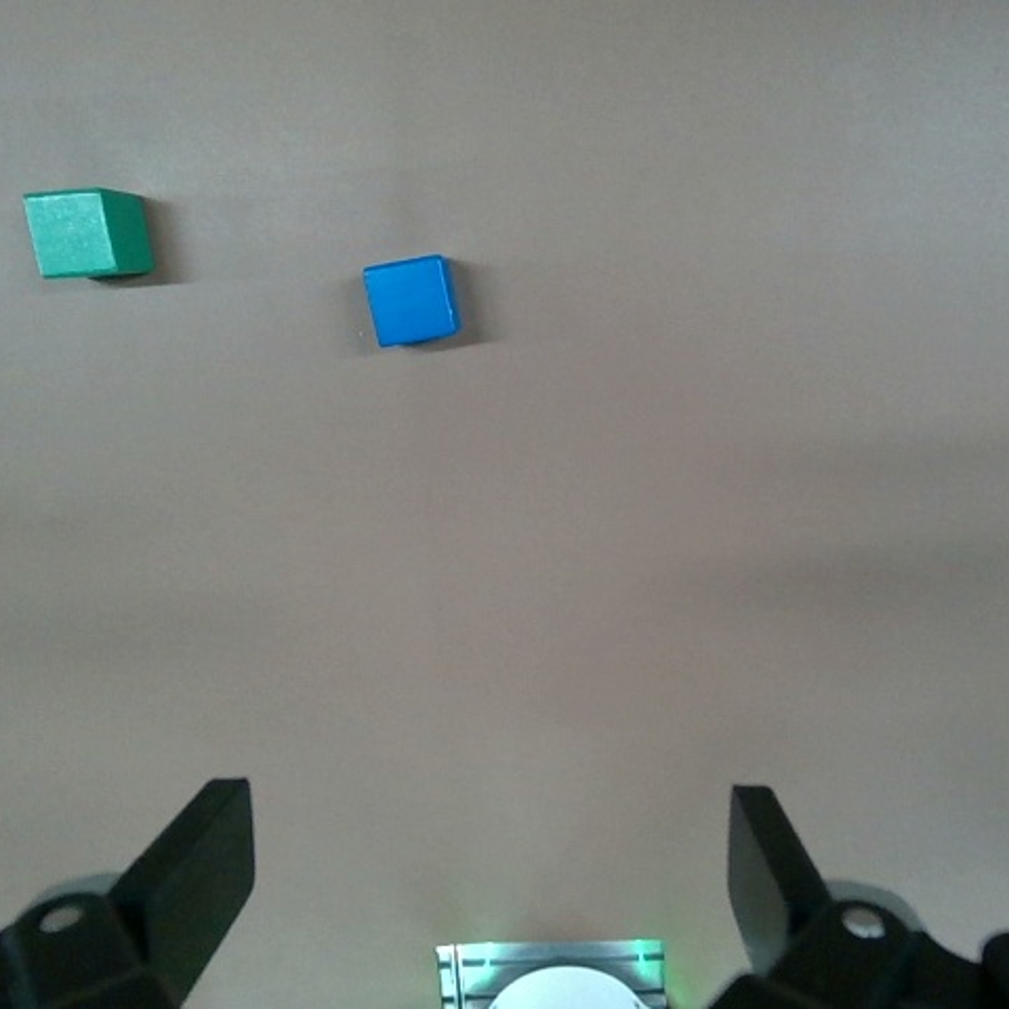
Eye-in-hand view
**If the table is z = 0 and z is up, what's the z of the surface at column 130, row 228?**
2.3 cm

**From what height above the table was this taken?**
56.7 cm

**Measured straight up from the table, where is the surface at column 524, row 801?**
0.0 cm

